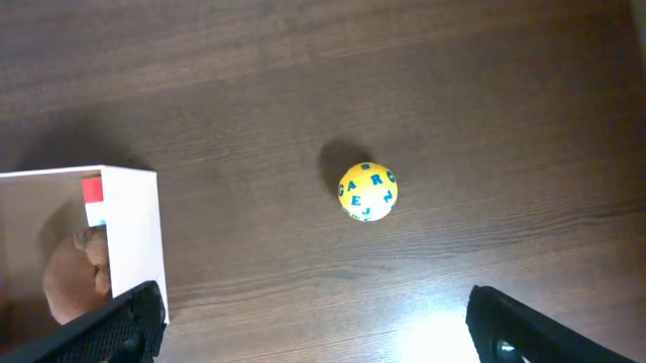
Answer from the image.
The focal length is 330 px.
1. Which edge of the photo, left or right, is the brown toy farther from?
right
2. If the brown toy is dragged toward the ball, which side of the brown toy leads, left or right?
right
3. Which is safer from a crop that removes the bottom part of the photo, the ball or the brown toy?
the ball
